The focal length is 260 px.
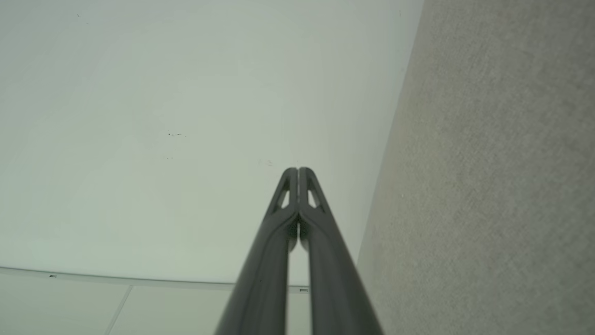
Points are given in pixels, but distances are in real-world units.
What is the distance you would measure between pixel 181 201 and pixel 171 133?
18.5 centimetres

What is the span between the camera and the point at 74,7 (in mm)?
422

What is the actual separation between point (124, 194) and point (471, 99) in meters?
0.728

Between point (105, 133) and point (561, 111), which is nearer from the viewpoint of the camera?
point (561, 111)

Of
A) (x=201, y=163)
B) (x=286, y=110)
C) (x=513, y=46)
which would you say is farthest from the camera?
(x=201, y=163)

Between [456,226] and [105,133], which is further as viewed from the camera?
[105,133]

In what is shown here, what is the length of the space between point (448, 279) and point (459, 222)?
5.4 centimetres

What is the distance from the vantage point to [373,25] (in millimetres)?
446

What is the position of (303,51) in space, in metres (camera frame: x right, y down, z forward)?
(0.012, -0.216, 0.463)

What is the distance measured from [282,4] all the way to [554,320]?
0.502 metres

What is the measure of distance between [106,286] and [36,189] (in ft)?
1.154

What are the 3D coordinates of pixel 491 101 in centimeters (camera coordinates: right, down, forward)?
(13.1, -4.4, 16.6)

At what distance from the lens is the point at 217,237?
717mm

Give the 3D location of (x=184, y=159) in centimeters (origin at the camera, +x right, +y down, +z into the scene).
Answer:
(-26.0, -1.9, 57.7)

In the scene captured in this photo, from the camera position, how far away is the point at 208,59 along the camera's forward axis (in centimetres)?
46.8

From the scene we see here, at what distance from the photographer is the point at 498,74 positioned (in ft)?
0.523

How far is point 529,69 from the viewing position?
0.454 ft

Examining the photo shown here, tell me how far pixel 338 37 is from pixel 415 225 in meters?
0.353

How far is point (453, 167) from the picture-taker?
206mm

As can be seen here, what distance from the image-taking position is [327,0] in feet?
1.393

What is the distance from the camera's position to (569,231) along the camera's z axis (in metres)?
0.121

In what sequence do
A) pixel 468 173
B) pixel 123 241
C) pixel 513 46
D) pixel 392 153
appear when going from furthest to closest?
pixel 123 241 → pixel 392 153 → pixel 468 173 → pixel 513 46
